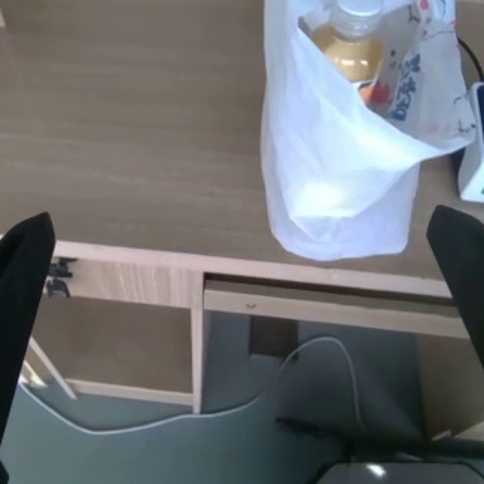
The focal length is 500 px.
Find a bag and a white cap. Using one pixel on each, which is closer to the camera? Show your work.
Bag: pixel (344, 151), depth ≈ 30.6 cm
White cap: pixel (358, 8), depth ≈ 36.6 cm
Compare the depths: 30.6 < 36.6
Closer: bag
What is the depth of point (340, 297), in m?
0.519
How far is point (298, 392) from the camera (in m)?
1.058
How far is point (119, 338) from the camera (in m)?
0.999
